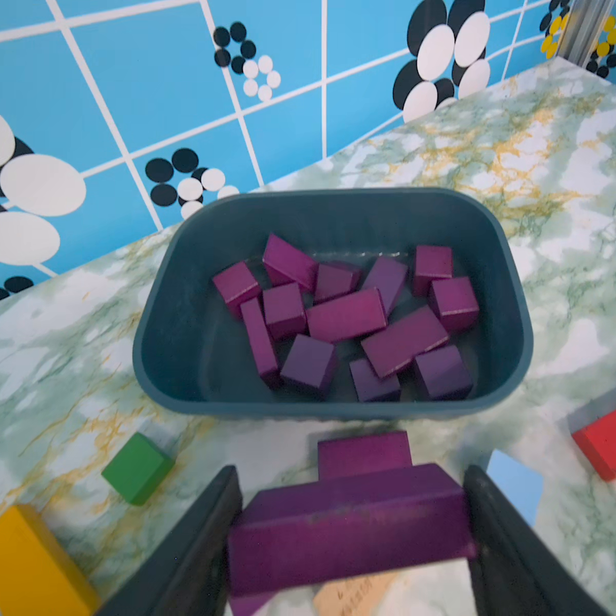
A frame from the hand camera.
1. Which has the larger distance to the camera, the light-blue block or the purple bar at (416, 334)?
the purple bar
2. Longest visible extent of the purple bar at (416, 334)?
roughly 57mm
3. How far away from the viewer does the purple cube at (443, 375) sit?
roughly 228mm
